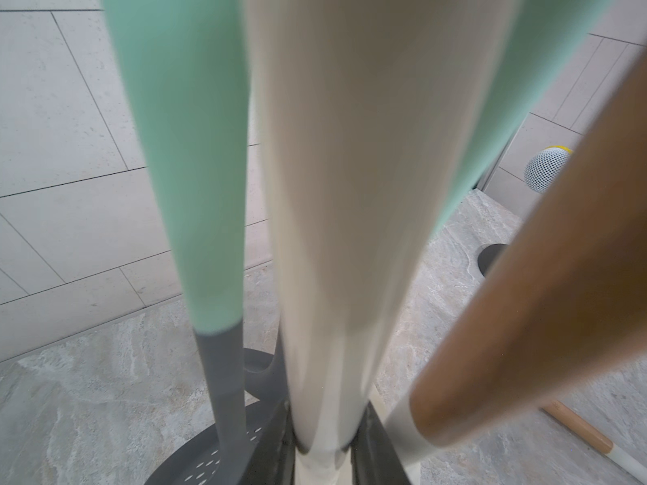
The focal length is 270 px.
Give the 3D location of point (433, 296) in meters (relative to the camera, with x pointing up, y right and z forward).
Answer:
(-0.085, 0.180, 0.440)

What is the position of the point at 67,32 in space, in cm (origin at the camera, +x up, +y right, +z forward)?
(16.8, -21.8, 24.2)

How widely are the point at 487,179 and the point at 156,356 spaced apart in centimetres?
77.0

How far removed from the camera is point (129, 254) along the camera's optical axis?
373mm

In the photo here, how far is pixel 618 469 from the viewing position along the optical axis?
298 millimetres

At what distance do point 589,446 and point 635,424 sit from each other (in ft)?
0.270

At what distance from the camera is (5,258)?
306mm

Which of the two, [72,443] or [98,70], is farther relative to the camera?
[72,443]

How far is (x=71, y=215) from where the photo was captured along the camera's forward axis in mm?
318

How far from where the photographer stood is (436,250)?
512 mm

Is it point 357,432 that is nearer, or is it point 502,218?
point 357,432

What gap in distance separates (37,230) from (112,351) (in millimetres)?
161

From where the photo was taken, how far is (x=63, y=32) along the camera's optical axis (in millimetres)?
241

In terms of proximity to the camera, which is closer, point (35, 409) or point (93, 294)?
point (35, 409)

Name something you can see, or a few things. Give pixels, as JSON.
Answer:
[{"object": "microphone", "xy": [546, 167]}, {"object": "skimmer", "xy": [229, 404]}, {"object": "brown handle", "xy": [579, 272]}, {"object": "mint handle", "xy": [193, 167]}]

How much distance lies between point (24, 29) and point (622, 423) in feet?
2.412

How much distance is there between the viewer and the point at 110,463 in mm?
280

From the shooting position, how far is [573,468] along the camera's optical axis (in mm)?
296
